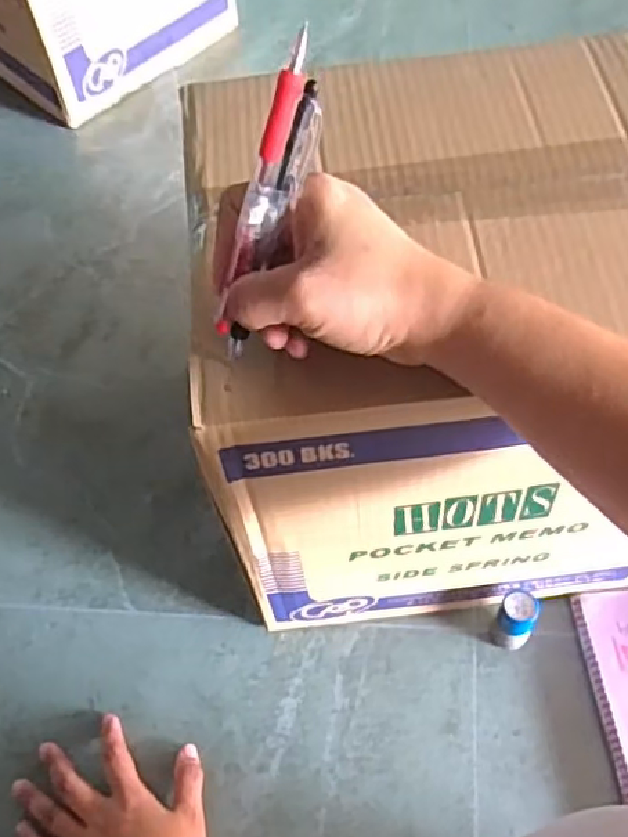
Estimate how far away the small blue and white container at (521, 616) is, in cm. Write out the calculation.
Opposite edges: (517, 590), (517, 650)
True span across the view ~ 4.7 cm
Span in pixels = 650 - 590 = 60 px
Focal length ~ 780 px
Distance from the camera = focal length * true span / span in pixels = 780 * 4.7 / 60 = 61.1 cm
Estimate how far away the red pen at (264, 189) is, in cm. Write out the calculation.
Opposite edges: (309, 30), (224, 336)
True span across the view ~ 14.0 cm
Span in pixels = sqrt((309 - 224)**2 + (336 - 30)**2) = 318 px
Distance from the camera = focal length * true span / span in pixels = 780 * 14.0 / 318 = 34.3 cm
